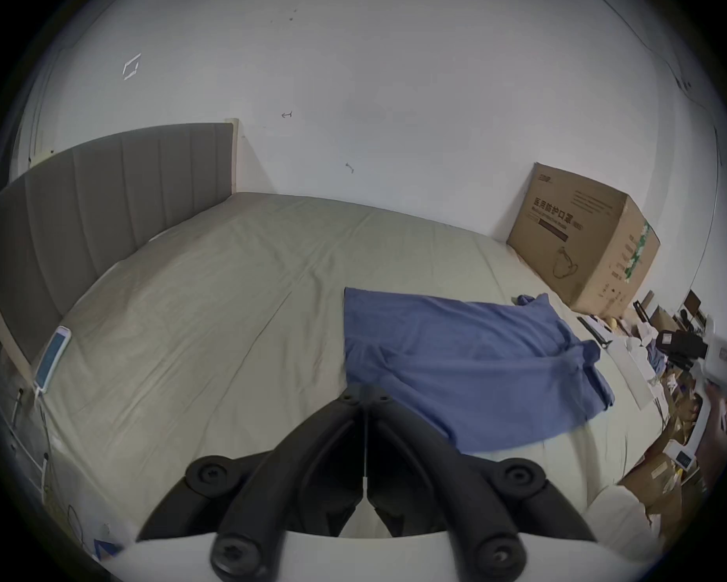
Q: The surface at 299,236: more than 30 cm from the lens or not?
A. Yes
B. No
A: A
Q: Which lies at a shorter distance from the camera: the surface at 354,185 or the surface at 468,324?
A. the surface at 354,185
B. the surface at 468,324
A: B
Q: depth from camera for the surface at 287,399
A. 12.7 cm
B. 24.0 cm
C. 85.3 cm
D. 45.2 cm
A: B
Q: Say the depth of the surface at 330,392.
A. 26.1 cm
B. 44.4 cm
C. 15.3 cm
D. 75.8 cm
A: A
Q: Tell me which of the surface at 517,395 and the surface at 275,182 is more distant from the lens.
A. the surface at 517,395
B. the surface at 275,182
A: B
